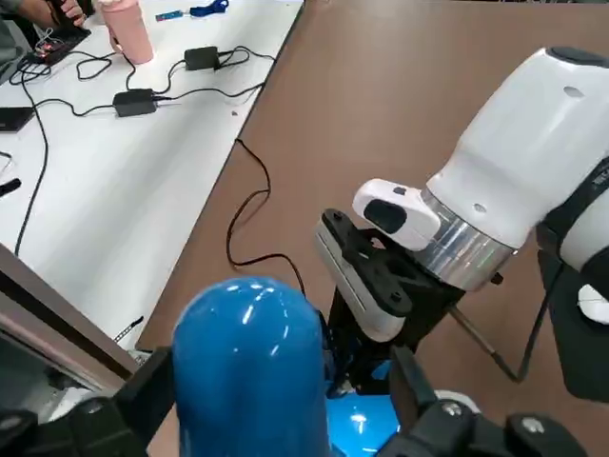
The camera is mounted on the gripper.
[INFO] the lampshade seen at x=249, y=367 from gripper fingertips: 1.9 in
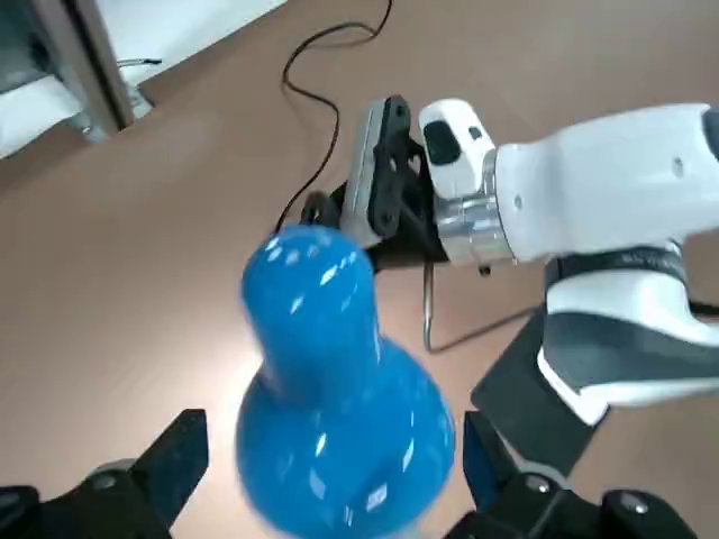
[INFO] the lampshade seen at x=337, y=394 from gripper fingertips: 0.4 in
